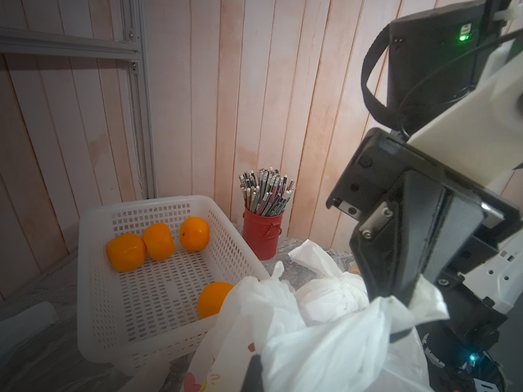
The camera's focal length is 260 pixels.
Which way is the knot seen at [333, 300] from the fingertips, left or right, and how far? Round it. Should be 8 cm right.
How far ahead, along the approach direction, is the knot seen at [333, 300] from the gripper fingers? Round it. 18 cm forward.
